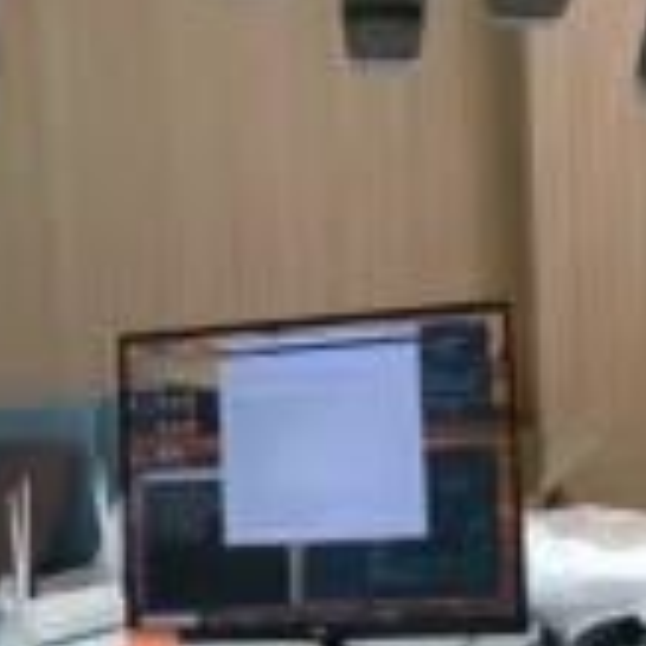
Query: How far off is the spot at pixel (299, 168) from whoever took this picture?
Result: 267.7 cm
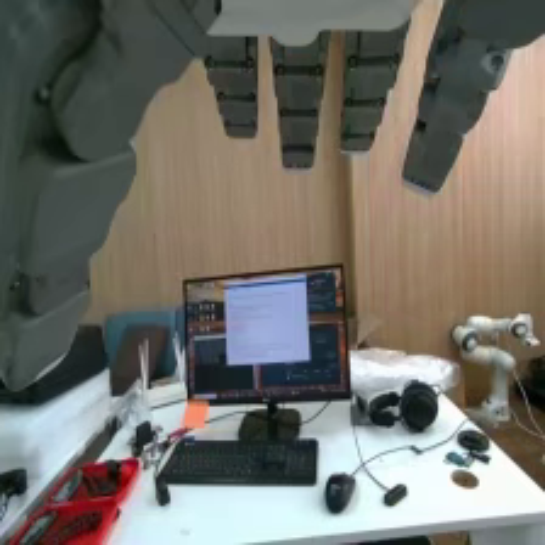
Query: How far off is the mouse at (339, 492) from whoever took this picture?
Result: 77.2 cm
